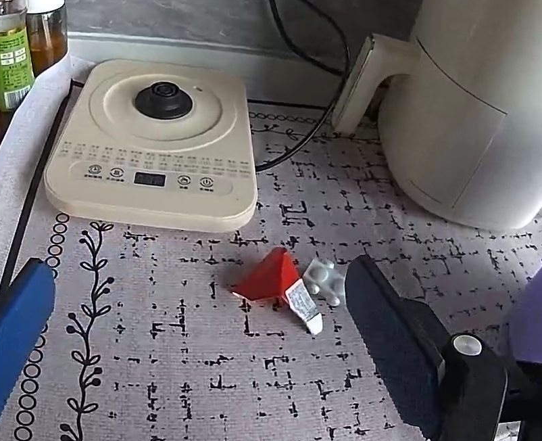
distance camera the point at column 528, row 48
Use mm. 267mm
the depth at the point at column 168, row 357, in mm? 255mm
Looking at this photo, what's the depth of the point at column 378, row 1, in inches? 17.3in
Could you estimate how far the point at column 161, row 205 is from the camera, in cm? 30.2cm
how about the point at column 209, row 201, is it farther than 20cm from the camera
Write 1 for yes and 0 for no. 1
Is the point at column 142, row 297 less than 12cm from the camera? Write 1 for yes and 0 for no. 0
